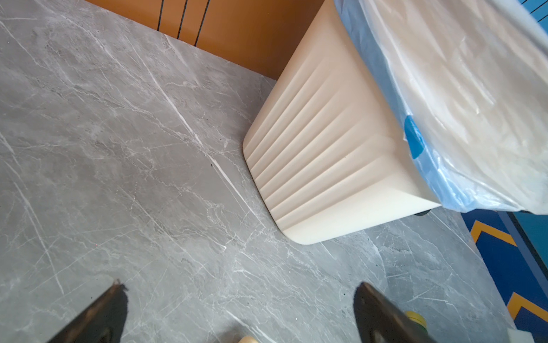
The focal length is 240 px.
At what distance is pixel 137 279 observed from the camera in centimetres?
23.6

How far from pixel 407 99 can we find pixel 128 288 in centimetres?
29.2

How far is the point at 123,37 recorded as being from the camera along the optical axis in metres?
0.358

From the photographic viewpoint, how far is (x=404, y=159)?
0.657ft

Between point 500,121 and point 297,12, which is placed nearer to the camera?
point 500,121

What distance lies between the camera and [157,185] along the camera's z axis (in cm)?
28.8

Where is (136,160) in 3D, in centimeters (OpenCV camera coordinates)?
(-18.0, -1.3, 28.6)

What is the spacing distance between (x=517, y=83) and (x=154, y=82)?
0.393 metres

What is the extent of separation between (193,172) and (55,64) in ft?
0.754

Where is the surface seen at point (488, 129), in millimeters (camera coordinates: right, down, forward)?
(122, -23, 156)

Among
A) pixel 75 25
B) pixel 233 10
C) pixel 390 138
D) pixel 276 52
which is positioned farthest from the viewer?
pixel 276 52

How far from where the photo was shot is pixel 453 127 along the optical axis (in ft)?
0.539

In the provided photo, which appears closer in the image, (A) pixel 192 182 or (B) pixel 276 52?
(A) pixel 192 182

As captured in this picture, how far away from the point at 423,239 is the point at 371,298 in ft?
1.797

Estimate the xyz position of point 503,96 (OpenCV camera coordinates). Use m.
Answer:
(0.124, -0.039, 0.148)

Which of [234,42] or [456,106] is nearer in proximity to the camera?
[456,106]

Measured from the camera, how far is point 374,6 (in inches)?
7.00

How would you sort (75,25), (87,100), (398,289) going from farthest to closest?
(398,289)
(75,25)
(87,100)

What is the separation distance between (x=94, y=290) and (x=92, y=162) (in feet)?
0.438

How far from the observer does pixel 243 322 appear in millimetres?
279

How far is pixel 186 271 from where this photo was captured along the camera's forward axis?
26.6 cm

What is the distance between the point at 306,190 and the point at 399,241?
1.040 ft

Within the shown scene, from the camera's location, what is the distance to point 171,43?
410 millimetres
